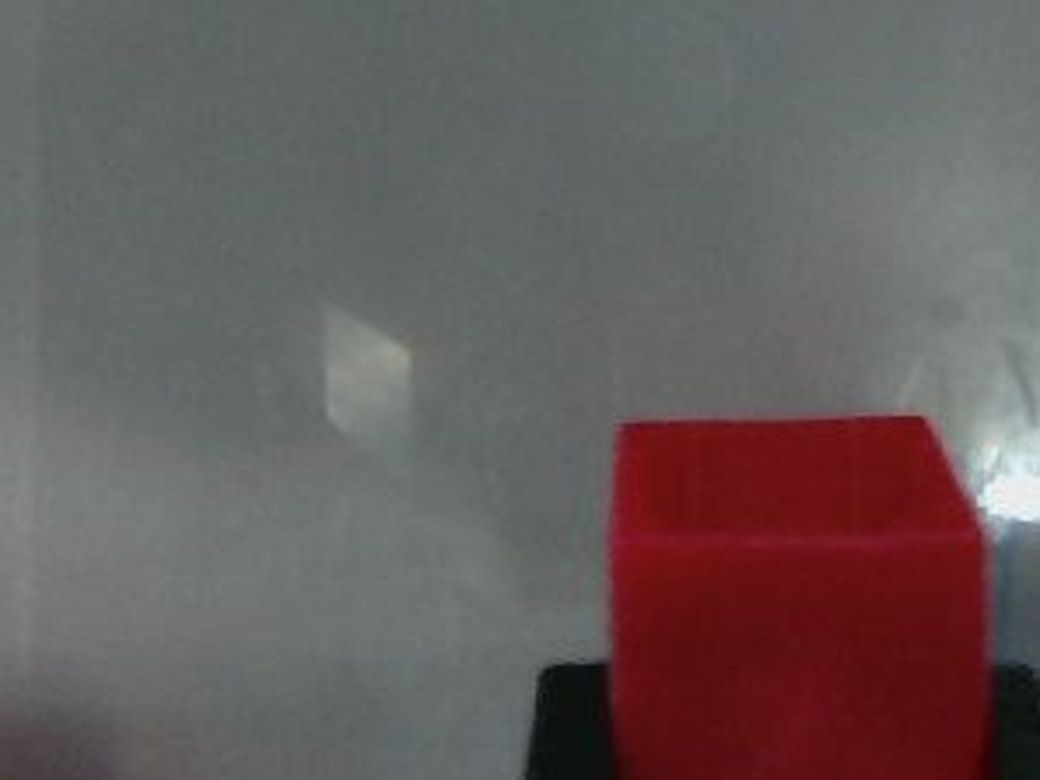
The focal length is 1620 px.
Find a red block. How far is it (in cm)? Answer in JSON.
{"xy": [796, 676], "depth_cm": 13.9}
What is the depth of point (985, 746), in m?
0.141
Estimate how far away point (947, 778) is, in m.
0.139
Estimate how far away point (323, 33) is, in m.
0.178
